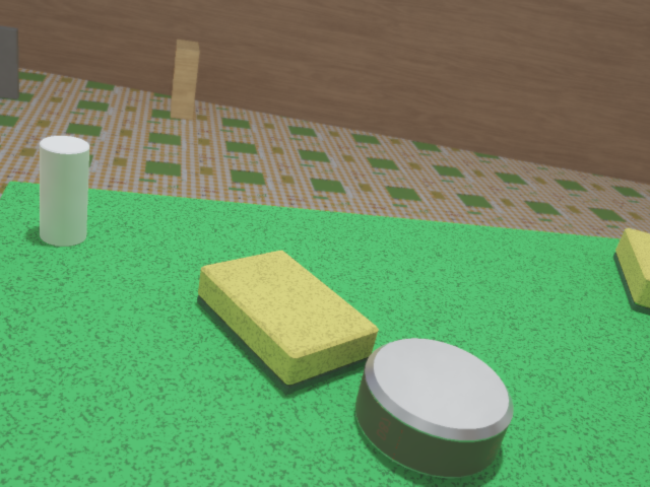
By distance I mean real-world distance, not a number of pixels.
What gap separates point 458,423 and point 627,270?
0.34m

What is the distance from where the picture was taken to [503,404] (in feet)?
1.21

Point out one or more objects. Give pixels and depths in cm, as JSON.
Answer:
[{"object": "sponge", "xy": [285, 320], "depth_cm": 41.1}, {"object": "can", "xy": [433, 408], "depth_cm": 35.5}, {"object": "cylinder", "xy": [63, 190], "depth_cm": 47.0}]

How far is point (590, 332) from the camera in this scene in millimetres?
531

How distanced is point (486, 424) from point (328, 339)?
10.3cm

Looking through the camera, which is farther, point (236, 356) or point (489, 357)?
point (489, 357)

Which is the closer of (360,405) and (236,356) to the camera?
(360,405)

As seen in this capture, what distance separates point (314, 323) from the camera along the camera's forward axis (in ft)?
1.36

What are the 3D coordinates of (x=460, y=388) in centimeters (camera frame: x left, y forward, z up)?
(-7.5, 37.5, -8.1)

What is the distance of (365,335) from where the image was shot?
1.367 feet

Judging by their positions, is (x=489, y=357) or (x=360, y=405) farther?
(x=489, y=357)

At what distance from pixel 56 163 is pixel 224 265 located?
0.14 m

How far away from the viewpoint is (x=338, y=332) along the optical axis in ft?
1.35

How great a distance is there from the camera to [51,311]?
420mm

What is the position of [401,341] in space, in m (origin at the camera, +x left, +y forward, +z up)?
(-0.046, 0.405, -0.059)

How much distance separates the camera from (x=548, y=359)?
1.589ft

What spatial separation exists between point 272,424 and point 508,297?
10.37 inches

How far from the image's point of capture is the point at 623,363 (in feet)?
1.64
